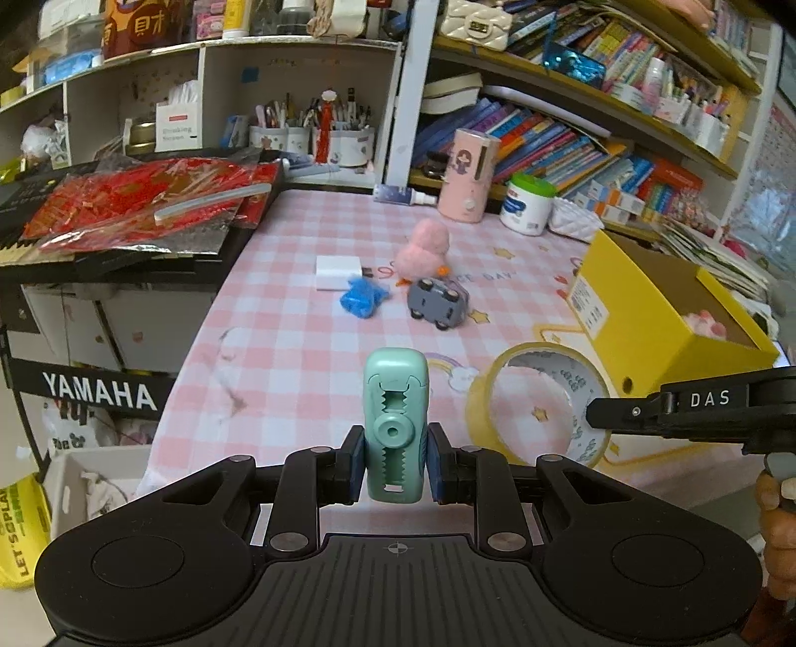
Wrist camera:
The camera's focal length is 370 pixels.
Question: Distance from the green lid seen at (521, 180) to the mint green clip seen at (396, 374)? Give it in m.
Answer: It's about 0.624 metres.

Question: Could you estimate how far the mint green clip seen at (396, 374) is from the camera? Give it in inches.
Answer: It's roughly 4.8 inches from the lens.

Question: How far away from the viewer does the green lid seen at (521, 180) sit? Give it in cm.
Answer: Close to 61.5 centimetres.

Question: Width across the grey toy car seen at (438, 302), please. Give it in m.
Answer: 0.065 metres or so.

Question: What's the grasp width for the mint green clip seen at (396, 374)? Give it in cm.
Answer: 2.1 centimetres

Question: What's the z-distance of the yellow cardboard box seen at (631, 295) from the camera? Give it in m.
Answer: I'd estimate 0.356 metres.

